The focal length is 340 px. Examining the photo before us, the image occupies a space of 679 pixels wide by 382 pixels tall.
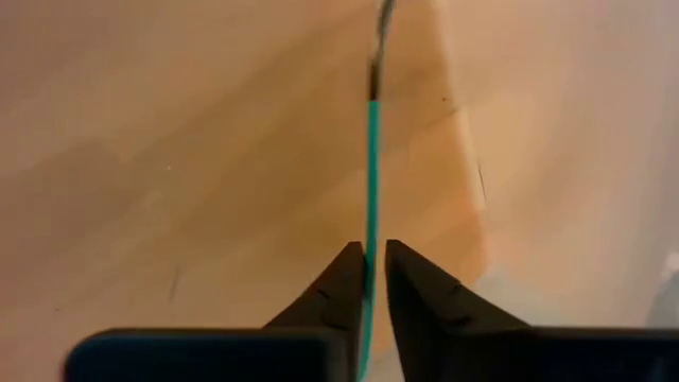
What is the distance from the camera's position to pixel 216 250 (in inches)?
3.89

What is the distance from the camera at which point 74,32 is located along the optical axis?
6.3cm

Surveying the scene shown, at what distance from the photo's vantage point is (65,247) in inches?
3.24

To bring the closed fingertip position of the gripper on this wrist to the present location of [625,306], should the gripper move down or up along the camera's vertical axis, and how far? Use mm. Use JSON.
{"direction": "down", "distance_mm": 69}

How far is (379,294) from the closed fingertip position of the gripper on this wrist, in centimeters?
3.5

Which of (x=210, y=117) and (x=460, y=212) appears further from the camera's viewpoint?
(x=460, y=212)

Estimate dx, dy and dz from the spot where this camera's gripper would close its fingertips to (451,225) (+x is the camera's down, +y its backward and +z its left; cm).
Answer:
(-0.7, -2.5, -3.2)

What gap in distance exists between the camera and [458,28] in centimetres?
9.3

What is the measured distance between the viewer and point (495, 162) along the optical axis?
12.6cm

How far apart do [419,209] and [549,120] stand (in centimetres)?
5.8

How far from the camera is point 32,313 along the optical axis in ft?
0.288

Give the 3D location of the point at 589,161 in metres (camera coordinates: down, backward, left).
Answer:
(-0.014, -0.149, -0.108)

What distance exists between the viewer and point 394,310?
93 millimetres

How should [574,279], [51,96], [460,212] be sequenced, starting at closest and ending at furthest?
[51,96], [460,212], [574,279]

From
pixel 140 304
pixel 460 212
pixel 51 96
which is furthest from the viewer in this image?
pixel 460 212

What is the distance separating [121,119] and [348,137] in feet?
0.178

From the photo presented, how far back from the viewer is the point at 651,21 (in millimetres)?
120

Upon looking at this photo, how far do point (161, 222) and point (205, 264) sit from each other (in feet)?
0.062

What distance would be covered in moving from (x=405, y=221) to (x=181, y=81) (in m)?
0.083

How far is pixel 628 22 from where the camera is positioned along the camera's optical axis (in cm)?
11.4

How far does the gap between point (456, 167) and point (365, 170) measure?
36 millimetres

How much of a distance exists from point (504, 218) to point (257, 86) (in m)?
0.116

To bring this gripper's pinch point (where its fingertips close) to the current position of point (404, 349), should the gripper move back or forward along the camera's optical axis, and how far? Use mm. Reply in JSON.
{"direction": "back", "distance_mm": 26}

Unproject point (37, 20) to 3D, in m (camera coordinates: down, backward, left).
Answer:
(-0.031, -0.061, 0.054)

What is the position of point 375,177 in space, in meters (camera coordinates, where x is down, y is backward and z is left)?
(-0.005, -0.107, -0.010)

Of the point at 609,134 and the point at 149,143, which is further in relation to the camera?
the point at 609,134

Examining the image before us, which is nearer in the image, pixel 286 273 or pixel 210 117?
pixel 210 117
